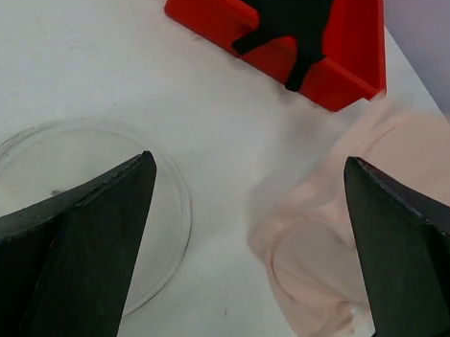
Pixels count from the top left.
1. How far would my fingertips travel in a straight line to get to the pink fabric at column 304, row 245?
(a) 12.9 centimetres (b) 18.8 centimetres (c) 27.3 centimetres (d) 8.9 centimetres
(c)
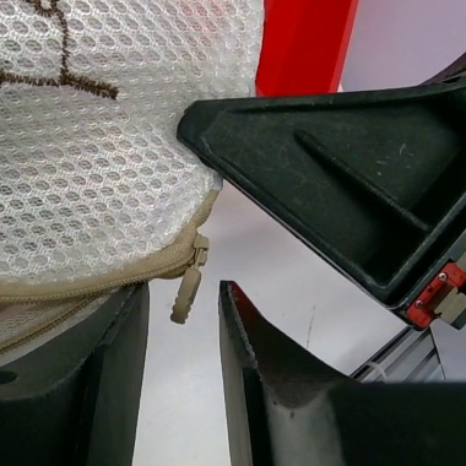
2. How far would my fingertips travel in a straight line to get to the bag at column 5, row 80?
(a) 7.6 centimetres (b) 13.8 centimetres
(a)
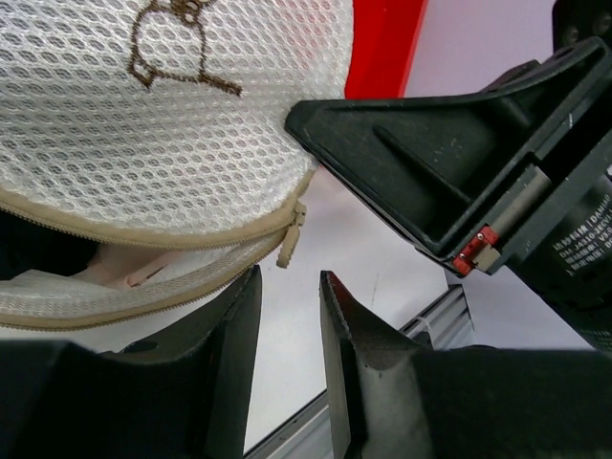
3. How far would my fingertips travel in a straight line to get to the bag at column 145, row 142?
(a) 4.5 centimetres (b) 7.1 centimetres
(b)
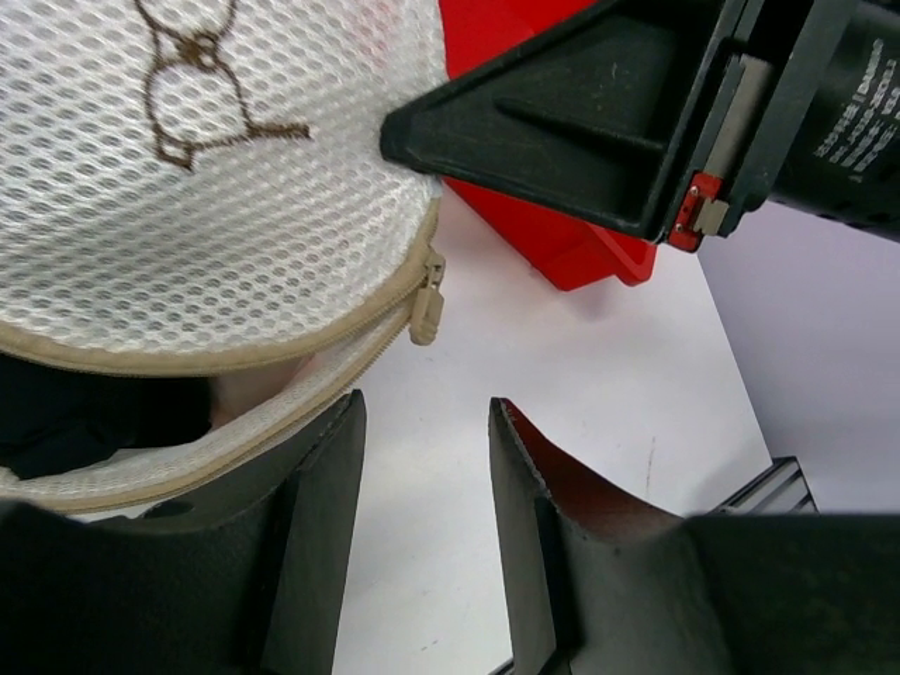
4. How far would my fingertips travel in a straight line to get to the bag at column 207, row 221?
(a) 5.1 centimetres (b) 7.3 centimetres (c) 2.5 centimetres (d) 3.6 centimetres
(b)
